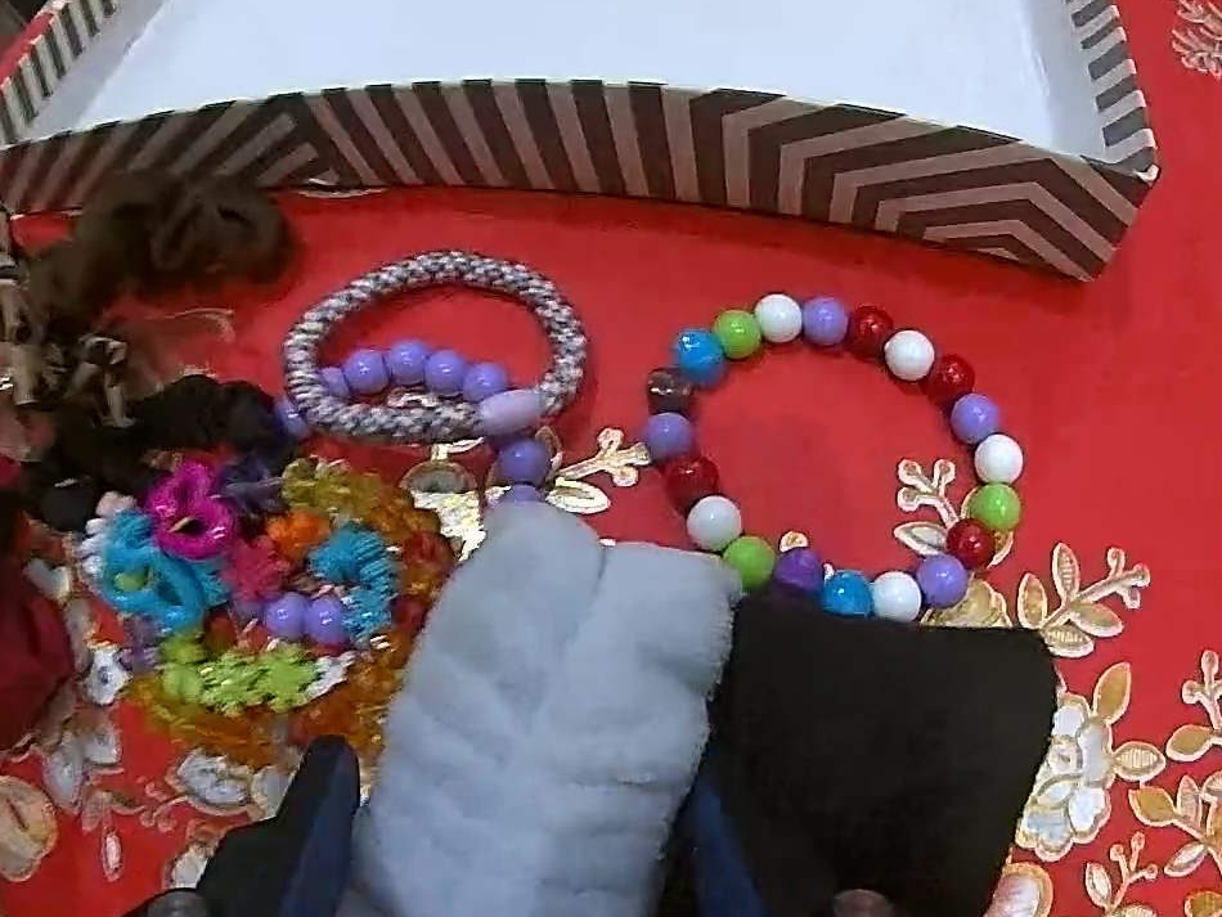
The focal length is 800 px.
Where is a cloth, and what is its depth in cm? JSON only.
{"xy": [547, 726], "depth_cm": 10.3}
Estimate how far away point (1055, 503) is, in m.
0.12
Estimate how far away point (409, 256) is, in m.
0.16
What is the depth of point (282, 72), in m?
0.21
